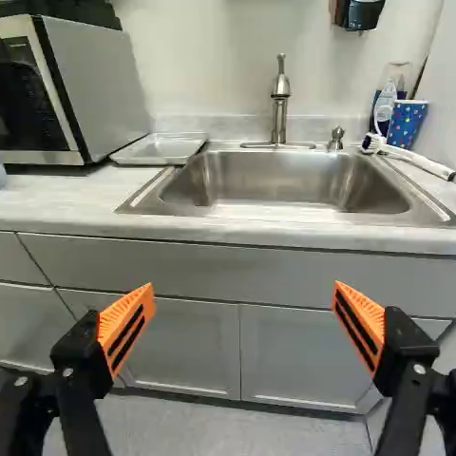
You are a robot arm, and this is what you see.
Q: Hey, quick question: would the blue dotted cup be narrow enough for the gripper if the fingers open to 3cm?
A: nope
Q: Left or right: which way does the blue dotted cup travel to reach the microwave near 56,80 in this shot?
A: left
